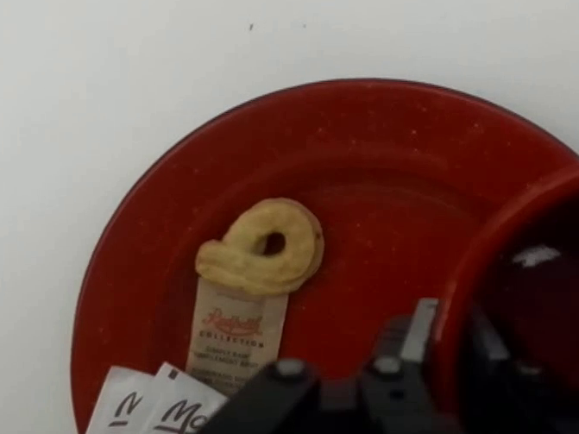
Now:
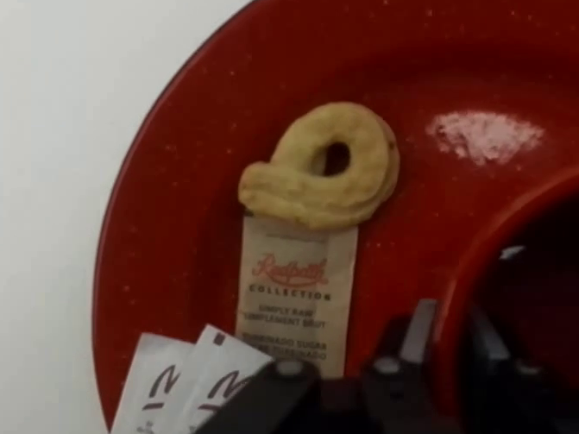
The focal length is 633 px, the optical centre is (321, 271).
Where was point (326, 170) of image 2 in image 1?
[266, 252]
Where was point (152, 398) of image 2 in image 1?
[117, 417]
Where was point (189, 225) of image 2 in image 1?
[154, 284]
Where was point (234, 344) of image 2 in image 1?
[184, 378]
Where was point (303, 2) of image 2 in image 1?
[256, 122]
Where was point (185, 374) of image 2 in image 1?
[145, 400]
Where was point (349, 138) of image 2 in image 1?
[285, 231]
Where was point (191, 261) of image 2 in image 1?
[154, 312]
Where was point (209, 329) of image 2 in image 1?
[165, 365]
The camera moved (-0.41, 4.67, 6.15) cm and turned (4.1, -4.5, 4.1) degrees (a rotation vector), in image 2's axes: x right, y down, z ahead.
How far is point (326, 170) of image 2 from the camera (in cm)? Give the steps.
Same point in image 1: (266, 252)
Lens distortion: small
Corrected for the turn = (266, 252) rotated by (-4.1, 4.5, -4.1) degrees = (316, 299)
Parallax in y = 299 - 170 = 129 px
Pixels from centre = 299 - 271 = 28 px
Depth = (focal length × move down - pixels from centre × move ahead) / parallax = (633 × 4.67 - 28 × 6.15) / 129 = (2956.11 - 172.2) / 129 = 2783.91 / 129 = 21.6 cm
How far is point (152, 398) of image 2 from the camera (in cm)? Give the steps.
Same point in image 1: (117, 417)
Lens distortion: small
Corrected for the turn = (117, 417) rotated by (-4.1, 4.5, -4.1) degrees = (180, 474)
Parallax in y = 474 - 398 = 76 px
Pixels from centre = 474 - 271 = 203 px
Depth = (focal length × move down - pixels from centre × move ahead) / parallax = (633 × 4.67 - 203 × 6.15) / 76 = (2956.11 - 1248.45) / 76 = 1707.66 / 76 = 22.5 cm
